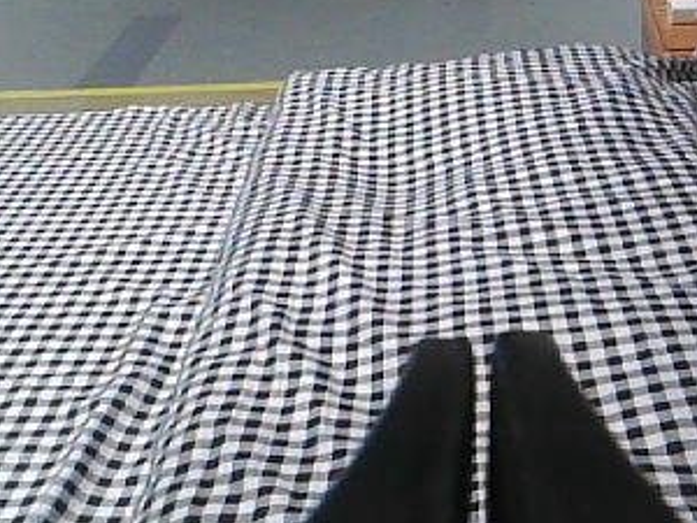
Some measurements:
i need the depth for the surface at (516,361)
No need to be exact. About 11 centimeters from the camera.
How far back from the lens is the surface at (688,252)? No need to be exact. 90 centimeters, roughly.
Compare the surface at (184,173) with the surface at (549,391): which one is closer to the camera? The surface at (549,391) sits closer.
